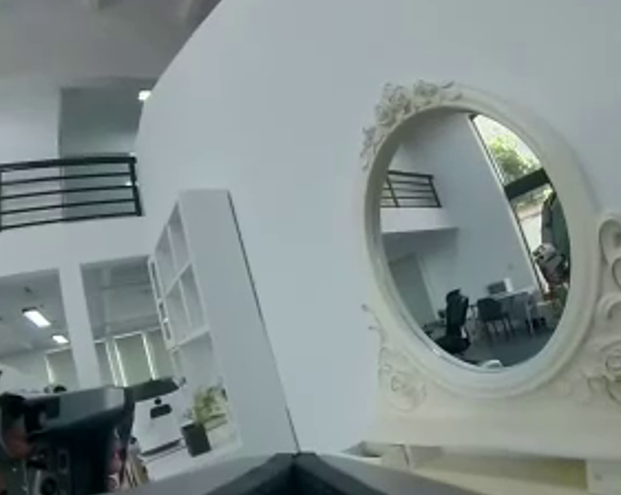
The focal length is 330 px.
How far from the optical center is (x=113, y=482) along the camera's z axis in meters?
0.223

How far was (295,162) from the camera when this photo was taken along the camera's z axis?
1086mm

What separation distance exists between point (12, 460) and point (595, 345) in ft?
2.510

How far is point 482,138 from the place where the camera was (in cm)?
61.2

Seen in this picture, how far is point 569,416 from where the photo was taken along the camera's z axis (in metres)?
0.465

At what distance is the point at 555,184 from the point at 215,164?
1.462 meters

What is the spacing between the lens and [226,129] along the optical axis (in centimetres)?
147.9

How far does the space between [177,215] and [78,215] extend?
7.756 feet

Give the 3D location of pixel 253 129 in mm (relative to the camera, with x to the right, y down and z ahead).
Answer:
(-223, -470, 1285)

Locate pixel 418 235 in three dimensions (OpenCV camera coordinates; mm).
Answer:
(255, -31, 772)

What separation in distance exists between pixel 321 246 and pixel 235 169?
65.1 centimetres

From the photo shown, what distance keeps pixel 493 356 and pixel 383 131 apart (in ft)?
1.803

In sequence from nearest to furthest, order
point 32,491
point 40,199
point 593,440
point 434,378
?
point 32,491 → point 593,440 → point 434,378 → point 40,199

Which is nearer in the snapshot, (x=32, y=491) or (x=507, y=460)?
(x=32, y=491)

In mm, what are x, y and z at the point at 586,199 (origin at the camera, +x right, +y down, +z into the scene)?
(429, -84, 440)

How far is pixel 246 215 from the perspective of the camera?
4.606 ft

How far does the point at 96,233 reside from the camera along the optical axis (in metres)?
2.987

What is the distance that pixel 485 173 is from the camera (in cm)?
62.7

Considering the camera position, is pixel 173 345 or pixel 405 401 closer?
pixel 405 401

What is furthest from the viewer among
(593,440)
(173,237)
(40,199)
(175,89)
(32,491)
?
(40,199)

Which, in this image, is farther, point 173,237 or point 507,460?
point 173,237

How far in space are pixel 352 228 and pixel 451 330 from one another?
0.368 meters

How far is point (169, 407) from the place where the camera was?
78.69 inches
